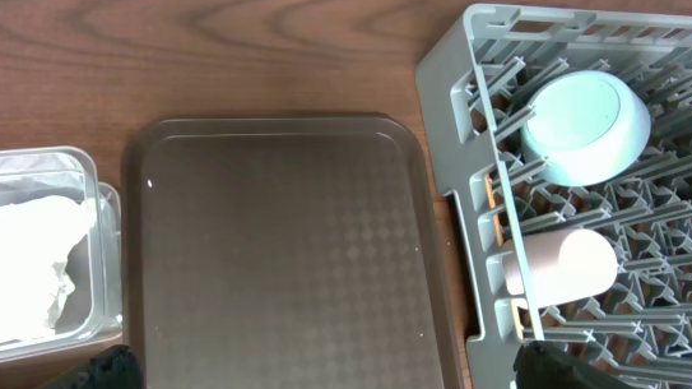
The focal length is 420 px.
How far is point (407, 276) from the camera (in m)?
0.422
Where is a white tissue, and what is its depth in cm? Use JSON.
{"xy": [37, 228], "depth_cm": 32.7}
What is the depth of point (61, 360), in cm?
33.7
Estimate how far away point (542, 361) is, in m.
0.085
